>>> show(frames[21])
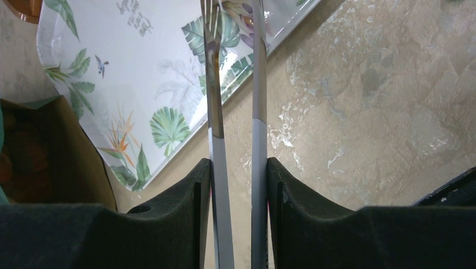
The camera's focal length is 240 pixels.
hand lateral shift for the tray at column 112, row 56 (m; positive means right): -0.18
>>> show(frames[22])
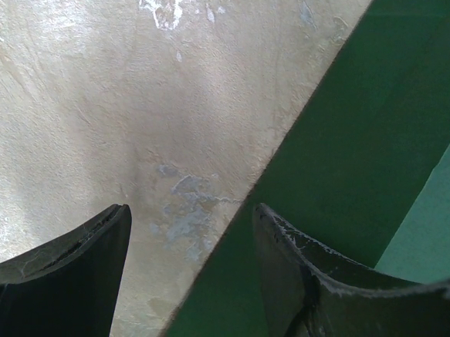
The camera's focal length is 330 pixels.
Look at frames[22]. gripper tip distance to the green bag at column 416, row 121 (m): 0.10
